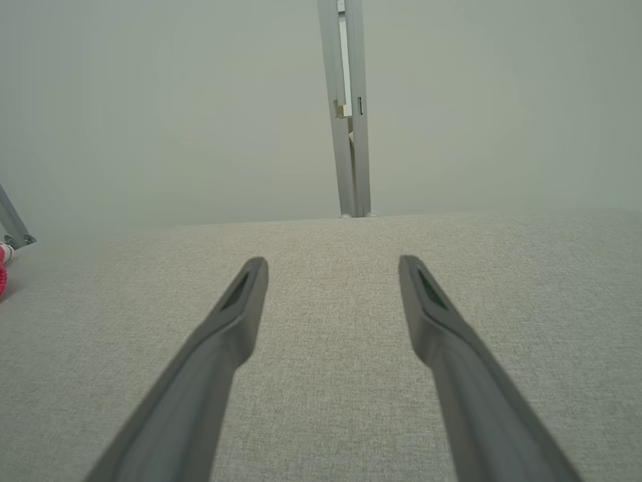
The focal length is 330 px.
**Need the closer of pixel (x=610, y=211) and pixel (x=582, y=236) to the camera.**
pixel (x=582, y=236)

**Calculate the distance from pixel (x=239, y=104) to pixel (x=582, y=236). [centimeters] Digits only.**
66.4

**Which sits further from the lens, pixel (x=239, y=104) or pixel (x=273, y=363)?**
pixel (x=239, y=104)

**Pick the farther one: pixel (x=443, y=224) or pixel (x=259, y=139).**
pixel (x=259, y=139)

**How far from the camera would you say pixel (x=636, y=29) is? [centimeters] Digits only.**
54.3

